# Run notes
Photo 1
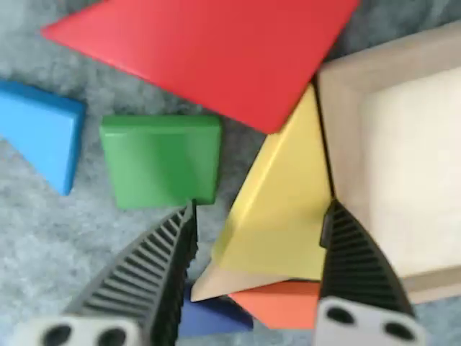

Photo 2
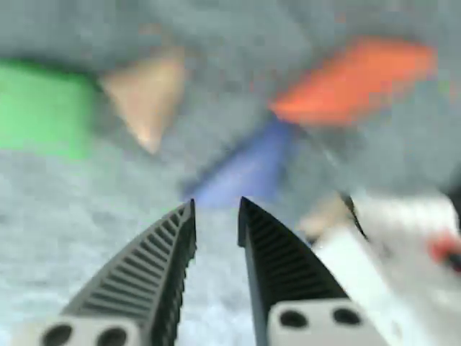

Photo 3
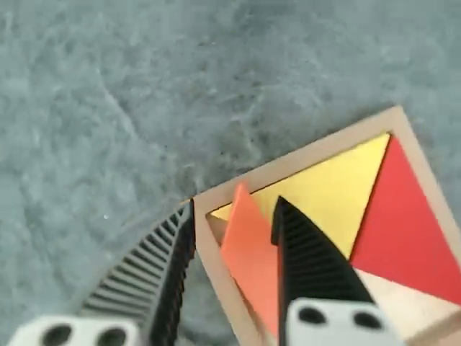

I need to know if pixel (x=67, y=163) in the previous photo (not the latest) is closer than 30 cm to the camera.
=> yes
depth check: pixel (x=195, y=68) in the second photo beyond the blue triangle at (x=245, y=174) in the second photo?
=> no
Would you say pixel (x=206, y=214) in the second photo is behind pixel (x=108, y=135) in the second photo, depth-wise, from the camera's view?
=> yes
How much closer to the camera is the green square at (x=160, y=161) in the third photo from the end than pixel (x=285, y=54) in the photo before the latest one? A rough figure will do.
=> 3 cm
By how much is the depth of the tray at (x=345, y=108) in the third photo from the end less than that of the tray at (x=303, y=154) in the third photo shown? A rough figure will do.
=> 6 cm
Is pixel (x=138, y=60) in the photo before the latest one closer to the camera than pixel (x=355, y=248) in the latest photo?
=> yes
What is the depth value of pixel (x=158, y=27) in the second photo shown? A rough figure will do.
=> ~12 cm
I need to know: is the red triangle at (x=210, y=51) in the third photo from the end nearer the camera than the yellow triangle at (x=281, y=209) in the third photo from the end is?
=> yes
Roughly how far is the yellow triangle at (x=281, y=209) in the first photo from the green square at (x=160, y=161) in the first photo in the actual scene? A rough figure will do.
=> ~5 cm
